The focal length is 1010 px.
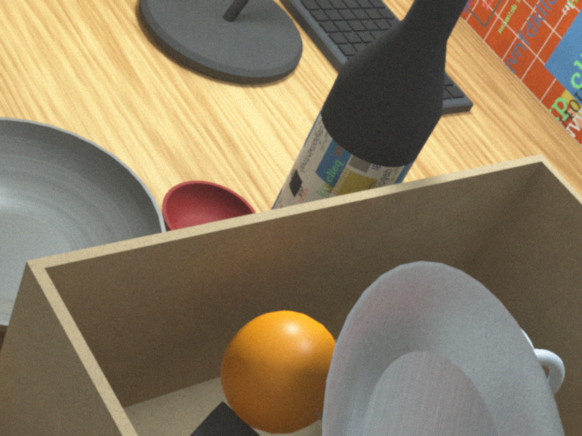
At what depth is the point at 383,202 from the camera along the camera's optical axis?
0.639 m

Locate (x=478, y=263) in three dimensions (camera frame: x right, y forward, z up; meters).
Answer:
(0.147, 0.791, -0.036)

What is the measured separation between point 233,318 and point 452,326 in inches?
5.52

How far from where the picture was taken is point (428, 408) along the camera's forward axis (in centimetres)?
57.1

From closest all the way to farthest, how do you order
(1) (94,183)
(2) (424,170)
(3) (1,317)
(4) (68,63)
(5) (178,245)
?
(5) (178,245), (3) (1,317), (1) (94,183), (4) (68,63), (2) (424,170)

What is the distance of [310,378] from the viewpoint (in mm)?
546

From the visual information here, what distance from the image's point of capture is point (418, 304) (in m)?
0.575

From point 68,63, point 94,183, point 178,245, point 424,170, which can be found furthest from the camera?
point 424,170

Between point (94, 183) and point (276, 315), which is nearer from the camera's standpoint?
point (276, 315)

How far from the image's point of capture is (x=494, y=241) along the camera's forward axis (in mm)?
775

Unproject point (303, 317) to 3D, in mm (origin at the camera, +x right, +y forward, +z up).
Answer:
(7, 569, -56)

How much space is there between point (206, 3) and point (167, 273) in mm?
507

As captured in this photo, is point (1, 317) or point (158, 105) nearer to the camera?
point (1, 317)

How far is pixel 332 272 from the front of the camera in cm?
67.4

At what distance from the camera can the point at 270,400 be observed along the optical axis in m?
0.544

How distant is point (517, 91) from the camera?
3.759ft

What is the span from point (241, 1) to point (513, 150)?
32.1 cm

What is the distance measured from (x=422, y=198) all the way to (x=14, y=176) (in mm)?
303

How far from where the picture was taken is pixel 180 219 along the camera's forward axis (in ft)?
2.601

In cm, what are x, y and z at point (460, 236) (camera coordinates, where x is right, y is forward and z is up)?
(12.5, 74.9, -1.4)

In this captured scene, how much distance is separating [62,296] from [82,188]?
0.250 meters

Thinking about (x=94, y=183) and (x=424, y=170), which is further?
(x=424, y=170)

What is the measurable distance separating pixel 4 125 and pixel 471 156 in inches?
18.82
